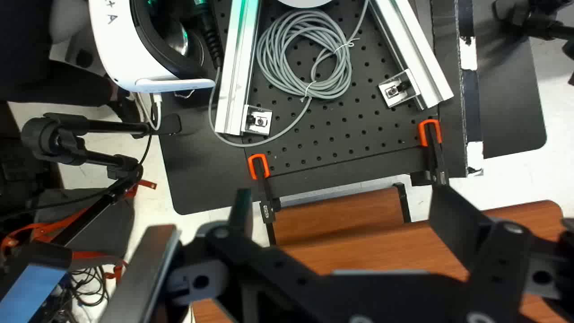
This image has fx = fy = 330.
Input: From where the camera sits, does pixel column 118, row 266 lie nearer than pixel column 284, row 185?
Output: Nope.
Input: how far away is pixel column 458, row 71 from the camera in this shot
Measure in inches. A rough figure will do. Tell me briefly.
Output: Close to 20 inches.
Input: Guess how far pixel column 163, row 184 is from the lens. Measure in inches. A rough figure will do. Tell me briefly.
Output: Estimated at 54 inches.
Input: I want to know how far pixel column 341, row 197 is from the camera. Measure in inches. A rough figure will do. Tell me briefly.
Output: Approximately 48 inches.
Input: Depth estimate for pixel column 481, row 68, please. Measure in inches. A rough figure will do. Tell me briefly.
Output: Around 20 inches.
